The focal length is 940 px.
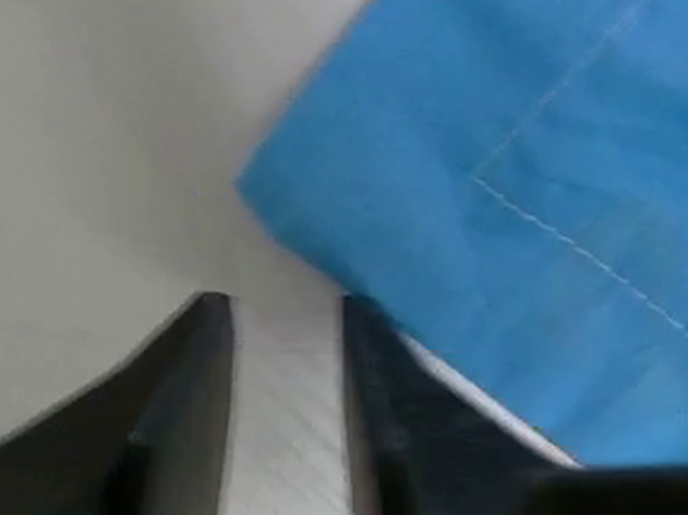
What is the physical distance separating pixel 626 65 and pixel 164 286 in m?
0.081

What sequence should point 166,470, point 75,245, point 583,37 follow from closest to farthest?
point 166,470, point 583,37, point 75,245

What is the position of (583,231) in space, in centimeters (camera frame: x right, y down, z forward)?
(3.6, -0.4, 14.3)

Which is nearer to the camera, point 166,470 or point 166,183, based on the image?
point 166,470

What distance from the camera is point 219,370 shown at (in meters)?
0.141

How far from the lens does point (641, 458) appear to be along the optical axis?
6.11 inches

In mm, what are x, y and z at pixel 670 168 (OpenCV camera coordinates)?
(48, -13, 138)

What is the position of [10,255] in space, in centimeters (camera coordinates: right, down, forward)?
(-5.7, 0.0, 15.9)

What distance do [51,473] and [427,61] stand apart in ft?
0.275

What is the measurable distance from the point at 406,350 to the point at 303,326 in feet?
0.136

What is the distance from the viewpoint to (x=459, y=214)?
0.145 meters

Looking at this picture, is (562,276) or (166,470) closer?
(166,470)

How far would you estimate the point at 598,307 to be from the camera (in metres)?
0.147

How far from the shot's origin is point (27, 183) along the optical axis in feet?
0.506

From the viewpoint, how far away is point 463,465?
0.082 meters

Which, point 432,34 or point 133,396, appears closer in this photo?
point 133,396

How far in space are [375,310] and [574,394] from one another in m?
0.039

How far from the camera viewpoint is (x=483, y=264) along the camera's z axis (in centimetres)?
14.8

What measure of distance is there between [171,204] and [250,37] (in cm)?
3.1

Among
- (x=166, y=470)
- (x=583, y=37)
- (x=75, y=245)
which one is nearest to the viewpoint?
(x=166, y=470)

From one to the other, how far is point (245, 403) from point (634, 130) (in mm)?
78

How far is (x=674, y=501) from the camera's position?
0.112 feet

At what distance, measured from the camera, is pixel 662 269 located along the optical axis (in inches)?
5.63
